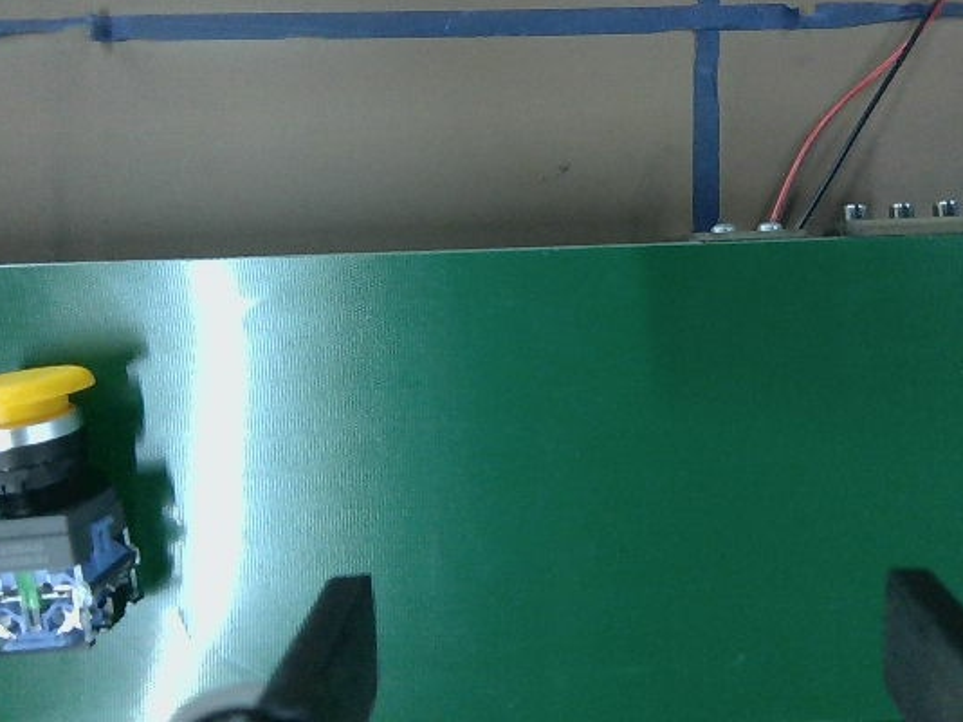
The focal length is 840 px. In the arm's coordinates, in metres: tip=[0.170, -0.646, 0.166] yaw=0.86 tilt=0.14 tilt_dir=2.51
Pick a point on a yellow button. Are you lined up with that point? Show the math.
Yellow button: pixel (31, 477)
Where the gripper would land: (606, 484)
Gap right in the picture ≈ -0.170 m
Gap up in the picture ≈ 0.008 m
Picture right, in the arm's axes = (cos(yaw), sin(yaw)) = (cos(0.86), sin(0.86)) = (0.652, 0.758)
Picture up, in the arm's axes = (-sin(yaw), cos(yaw)) = (-0.758, 0.652)
Move = gap right * picture right + gap up * picture up = -0.170 * (0.652, 0.758) + 0.008 * (-0.758, 0.652) = (-0.117, -0.124) m
New position = tip + move = (0.170, -0.646) + (-0.117, -0.124) = (0.053, -0.770) m
Length of the move = sqrt((-0.117)^2 + (-0.124)^2) = 0.170 m
Lined up (within 0.02 m)? 0.170 >= 0.02, so no
